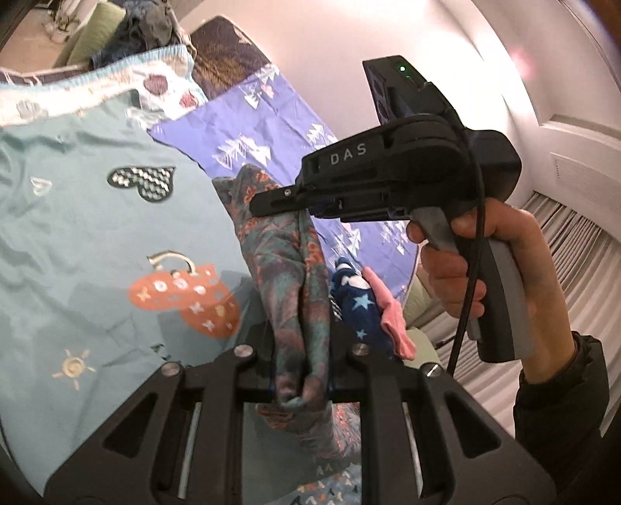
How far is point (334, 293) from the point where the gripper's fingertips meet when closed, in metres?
0.627

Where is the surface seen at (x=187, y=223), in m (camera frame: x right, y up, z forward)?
(-0.226, 0.046, 0.438)

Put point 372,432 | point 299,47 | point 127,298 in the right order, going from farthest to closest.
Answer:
point 299,47
point 127,298
point 372,432

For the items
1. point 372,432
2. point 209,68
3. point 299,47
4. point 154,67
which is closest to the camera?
point 372,432

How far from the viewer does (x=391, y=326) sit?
51.7cm

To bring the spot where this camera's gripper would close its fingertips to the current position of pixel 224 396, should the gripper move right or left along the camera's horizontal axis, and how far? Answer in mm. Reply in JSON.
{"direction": "left", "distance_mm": 23}

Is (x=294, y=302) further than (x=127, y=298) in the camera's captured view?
No

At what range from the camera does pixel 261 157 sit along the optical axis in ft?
3.244

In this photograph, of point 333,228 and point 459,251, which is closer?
point 459,251

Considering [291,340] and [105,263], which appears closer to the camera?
[291,340]

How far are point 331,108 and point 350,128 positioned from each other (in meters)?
0.173

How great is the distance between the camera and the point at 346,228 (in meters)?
1.196

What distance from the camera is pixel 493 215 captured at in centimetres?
10.1

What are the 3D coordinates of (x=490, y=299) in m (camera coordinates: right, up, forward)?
(0.106, -0.029, 0.098)

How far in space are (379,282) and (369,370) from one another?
0.625 m

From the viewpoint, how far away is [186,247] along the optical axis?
0.392m

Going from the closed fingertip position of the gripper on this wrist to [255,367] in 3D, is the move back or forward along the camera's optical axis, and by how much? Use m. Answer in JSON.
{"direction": "back", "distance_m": 0.051}

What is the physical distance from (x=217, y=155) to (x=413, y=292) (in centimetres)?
151.2

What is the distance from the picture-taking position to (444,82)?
3.706 feet

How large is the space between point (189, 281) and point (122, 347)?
0.157 metres

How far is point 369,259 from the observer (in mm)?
1300

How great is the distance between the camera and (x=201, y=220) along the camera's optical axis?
0.471m

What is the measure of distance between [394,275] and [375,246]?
0.829ft

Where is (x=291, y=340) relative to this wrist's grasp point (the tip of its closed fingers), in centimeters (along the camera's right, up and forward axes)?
(-0.3, -0.4, -3.8)

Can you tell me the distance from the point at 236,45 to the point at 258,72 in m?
0.214

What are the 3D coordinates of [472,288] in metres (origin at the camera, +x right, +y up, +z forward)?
(0.089, -0.022, 0.098)

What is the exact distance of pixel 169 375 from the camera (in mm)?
64
